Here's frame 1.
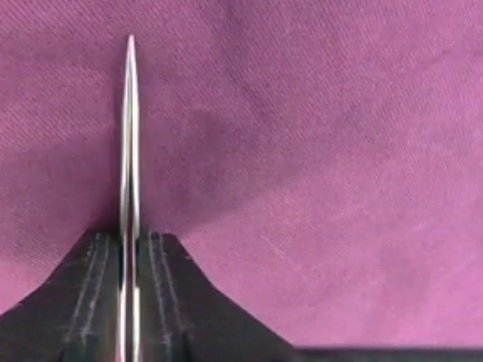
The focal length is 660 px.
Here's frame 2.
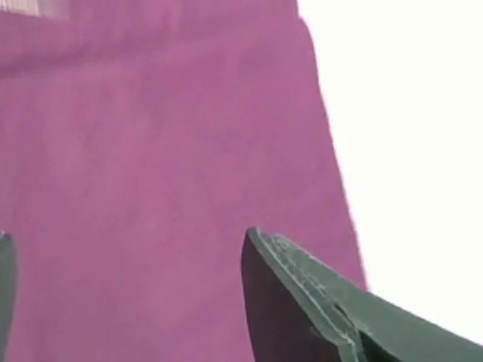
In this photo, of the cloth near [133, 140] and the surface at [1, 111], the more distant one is the cloth near [133, 140].
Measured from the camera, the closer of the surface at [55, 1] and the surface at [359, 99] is the surface at [55, 1].
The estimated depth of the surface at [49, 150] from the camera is 408mm.
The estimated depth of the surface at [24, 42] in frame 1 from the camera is 104mm.
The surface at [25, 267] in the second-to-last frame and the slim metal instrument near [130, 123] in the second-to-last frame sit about 42mm from each other.
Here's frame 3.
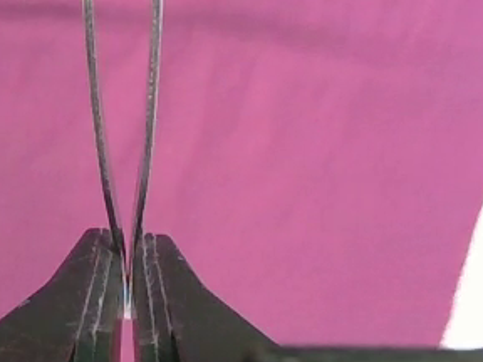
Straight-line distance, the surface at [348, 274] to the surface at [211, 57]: 197mm.
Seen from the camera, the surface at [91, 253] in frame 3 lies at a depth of 120mm.
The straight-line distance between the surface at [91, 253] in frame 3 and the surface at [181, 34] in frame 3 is 246mm.
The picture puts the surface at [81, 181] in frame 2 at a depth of 422mm.
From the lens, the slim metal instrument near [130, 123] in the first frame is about 124mm away.
